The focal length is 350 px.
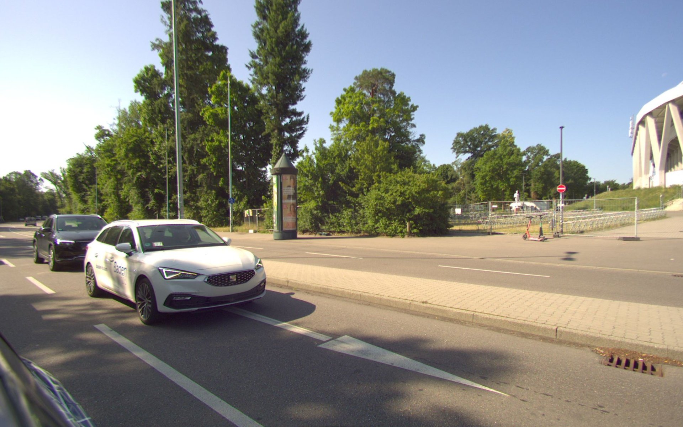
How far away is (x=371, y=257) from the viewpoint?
13201mm

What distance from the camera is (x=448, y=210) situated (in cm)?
2258

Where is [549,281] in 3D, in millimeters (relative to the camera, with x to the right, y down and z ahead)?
(4868, 1530, 8099)

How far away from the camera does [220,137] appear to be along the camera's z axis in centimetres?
3796

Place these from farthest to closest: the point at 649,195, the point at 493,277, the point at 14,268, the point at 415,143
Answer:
the point at 649,195 > the point at 415,143 > the point at 14,268 > the point at 493,277

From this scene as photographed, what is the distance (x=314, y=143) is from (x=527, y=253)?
1668cm

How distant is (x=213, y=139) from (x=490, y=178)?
60989 millimetres

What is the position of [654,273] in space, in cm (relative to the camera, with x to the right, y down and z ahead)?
(866, 161, 965)

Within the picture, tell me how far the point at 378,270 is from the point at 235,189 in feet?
108

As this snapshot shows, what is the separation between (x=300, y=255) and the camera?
46.0 feet

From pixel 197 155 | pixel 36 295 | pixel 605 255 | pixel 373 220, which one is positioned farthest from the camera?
pixel 197 155

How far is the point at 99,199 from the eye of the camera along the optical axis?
68.2m

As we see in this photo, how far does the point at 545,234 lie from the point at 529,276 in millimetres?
13665

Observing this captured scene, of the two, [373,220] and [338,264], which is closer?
[338,264]

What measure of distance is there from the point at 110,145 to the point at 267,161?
37.3m

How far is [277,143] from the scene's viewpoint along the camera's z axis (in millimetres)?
33923

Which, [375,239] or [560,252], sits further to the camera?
[375,239]

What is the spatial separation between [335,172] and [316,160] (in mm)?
1666

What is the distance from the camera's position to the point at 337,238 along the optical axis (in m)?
23.2

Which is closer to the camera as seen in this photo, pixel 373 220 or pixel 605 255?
pixel 605 255

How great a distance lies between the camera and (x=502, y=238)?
19839 mm

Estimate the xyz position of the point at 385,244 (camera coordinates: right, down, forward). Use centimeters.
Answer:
(252, 161, 1802)

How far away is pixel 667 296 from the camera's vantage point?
650 centimetres
